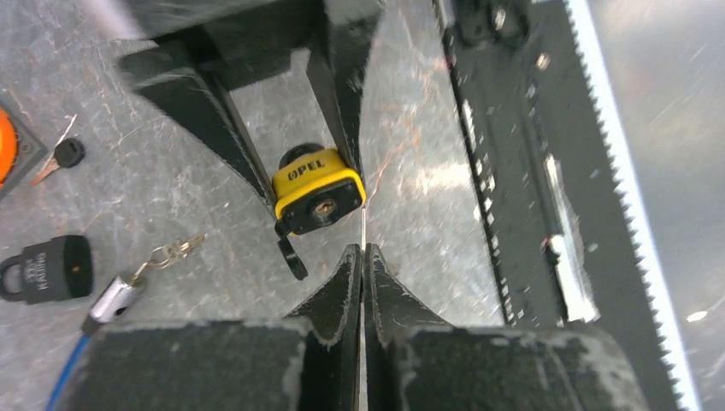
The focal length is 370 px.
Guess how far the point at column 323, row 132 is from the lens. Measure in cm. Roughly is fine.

34 cm

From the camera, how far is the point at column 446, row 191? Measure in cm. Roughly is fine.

33 cm

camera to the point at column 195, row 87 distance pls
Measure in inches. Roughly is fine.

5 in

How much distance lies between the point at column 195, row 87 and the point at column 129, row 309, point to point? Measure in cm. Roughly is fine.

30 cm

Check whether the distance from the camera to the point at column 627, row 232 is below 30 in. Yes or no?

yes

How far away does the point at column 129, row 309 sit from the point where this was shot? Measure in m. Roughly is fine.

0.34 m

